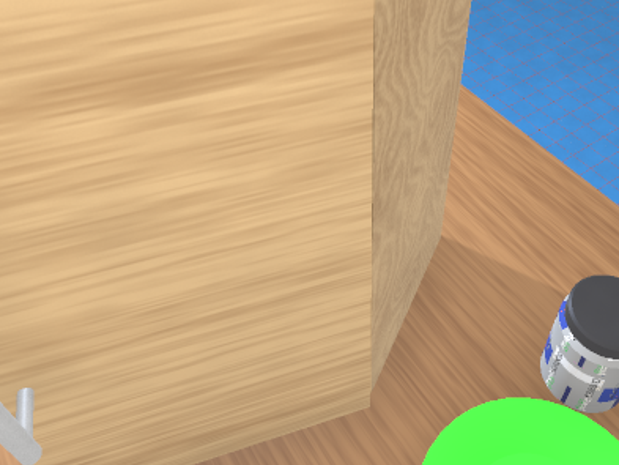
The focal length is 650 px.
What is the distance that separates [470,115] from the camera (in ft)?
2.33

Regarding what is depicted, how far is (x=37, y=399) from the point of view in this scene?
37.7 centimetres

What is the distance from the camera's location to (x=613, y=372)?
0.44 metres

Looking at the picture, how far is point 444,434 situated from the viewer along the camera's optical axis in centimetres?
48.2

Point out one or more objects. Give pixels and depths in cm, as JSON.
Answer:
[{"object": "jar", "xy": [599, 342], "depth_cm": 42.8}]

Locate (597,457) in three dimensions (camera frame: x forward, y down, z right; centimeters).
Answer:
(46.6, 15.8, 20.4)

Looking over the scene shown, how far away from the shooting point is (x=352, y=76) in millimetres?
261

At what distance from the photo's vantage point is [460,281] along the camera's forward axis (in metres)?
0.58

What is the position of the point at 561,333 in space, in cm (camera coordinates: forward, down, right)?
(45.7, 7.1, 17.8)

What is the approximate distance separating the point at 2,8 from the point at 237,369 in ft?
0.86

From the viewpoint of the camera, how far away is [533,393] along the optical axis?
1.674 ft

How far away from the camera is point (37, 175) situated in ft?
0.85
